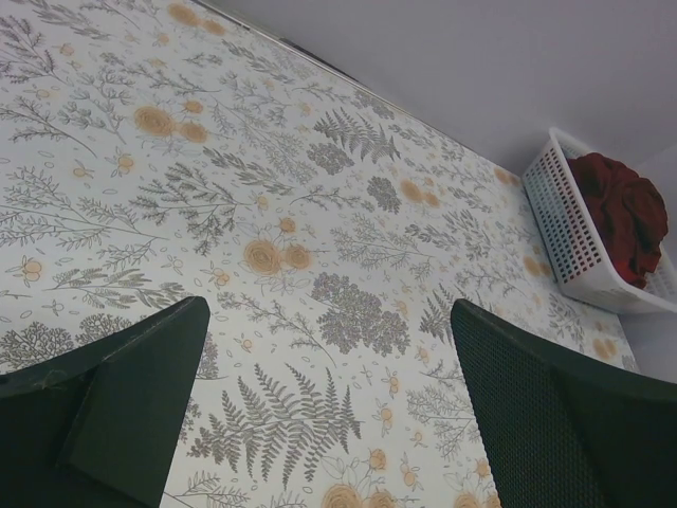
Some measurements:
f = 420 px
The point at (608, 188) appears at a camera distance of 27.3 in.
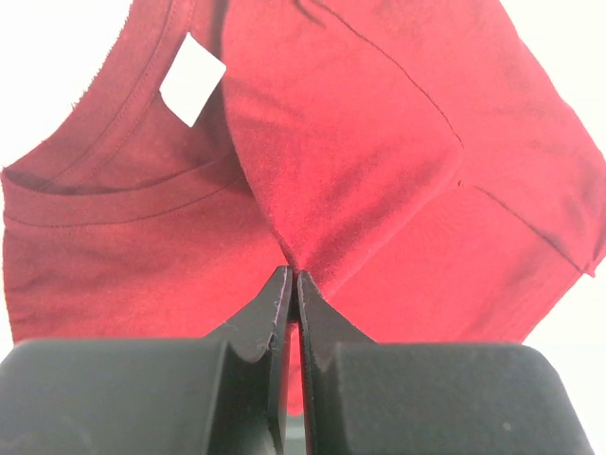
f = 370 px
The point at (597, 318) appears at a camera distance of 24.9 in.
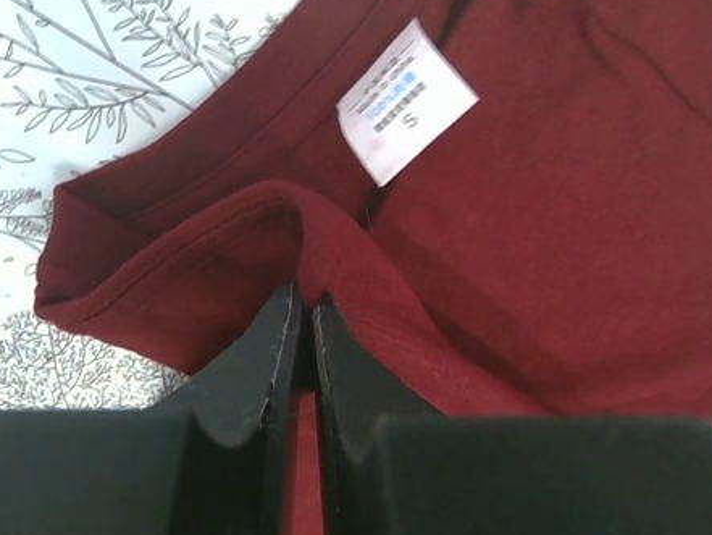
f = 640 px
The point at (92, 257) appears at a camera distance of 6.8 in.
